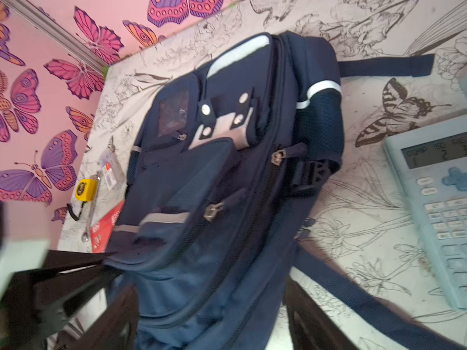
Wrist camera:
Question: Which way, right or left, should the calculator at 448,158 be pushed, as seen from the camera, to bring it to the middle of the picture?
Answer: Left

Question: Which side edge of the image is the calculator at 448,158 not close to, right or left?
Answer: Left

